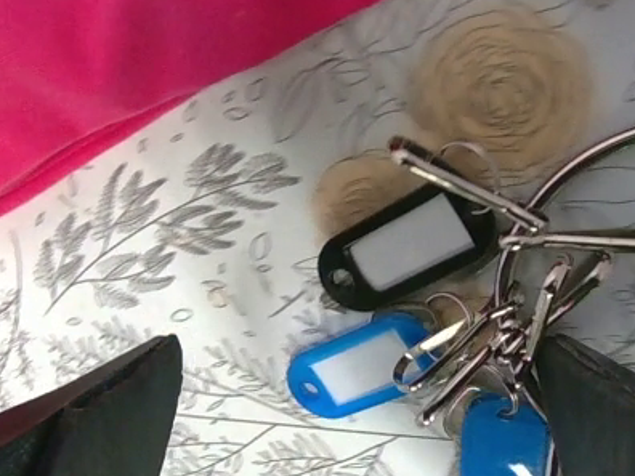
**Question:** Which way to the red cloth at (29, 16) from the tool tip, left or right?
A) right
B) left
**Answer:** B)

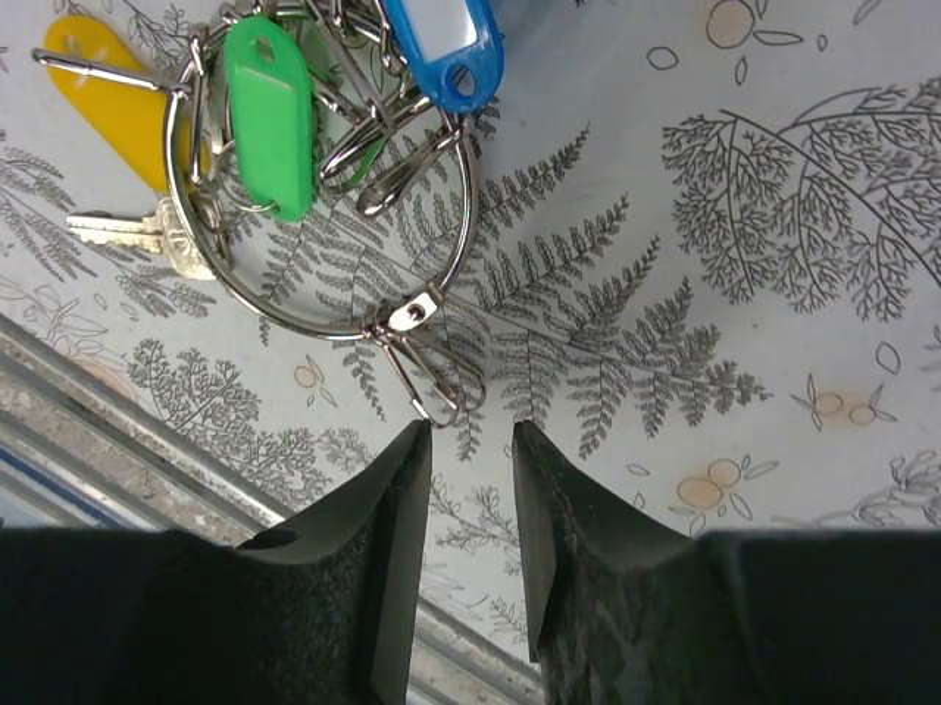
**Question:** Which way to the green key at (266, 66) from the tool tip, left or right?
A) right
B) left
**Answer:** B)

